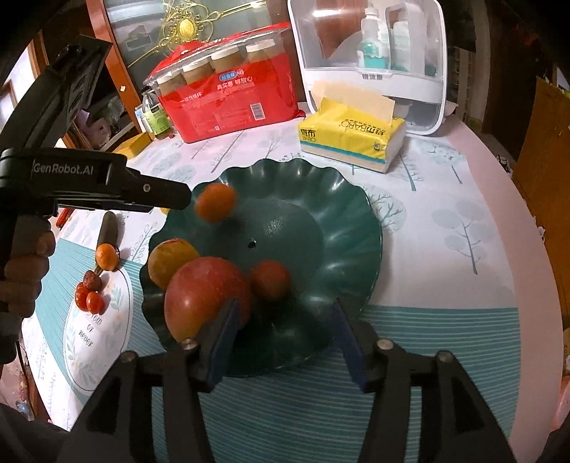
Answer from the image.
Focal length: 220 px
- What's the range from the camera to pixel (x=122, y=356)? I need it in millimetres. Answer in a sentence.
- The camera sees pixel (x=122, y=356) at a depth of 61mm.
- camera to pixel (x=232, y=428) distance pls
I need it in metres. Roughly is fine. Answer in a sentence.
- Pixel (x=232, y=428) has a depth from the camera of 0.12m.
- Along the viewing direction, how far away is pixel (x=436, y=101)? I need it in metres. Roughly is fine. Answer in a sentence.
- The depth of pixel (x=436, y=101) is 0.22m.
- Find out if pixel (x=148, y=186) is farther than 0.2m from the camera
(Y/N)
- N
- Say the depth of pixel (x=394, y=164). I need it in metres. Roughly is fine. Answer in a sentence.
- In camera coordinates, pixel (x=394, y=164) has a depth of 0.26m.
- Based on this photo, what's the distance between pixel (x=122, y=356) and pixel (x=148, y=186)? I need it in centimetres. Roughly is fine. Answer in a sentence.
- The vector from pixel (x=122, y=356) to pixel (x=148, y=186) has a length of 9cm.
